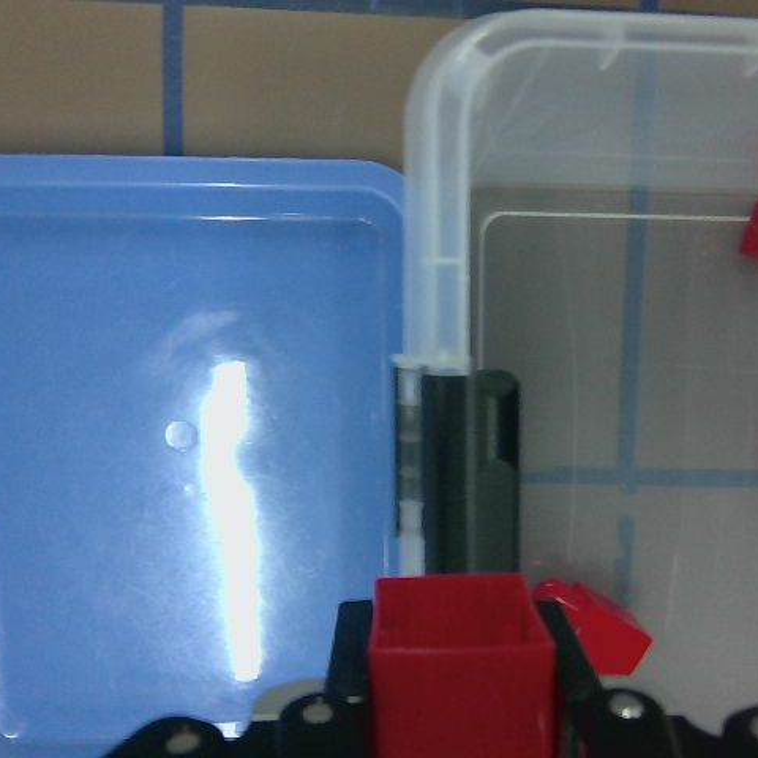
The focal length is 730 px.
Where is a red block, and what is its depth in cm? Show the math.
Pixel: (460, 662)
Opposite edges: (370, 666), (555, 666)
Apparent size = 555 - 370 = 185 px
Real size ≈ 3.1 cm
Distance = focal length * real size / apparent size = 730 * 3.1 / 185 = 12.2 cm
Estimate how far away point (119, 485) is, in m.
0.384
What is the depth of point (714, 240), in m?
0.382
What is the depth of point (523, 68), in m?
0.224
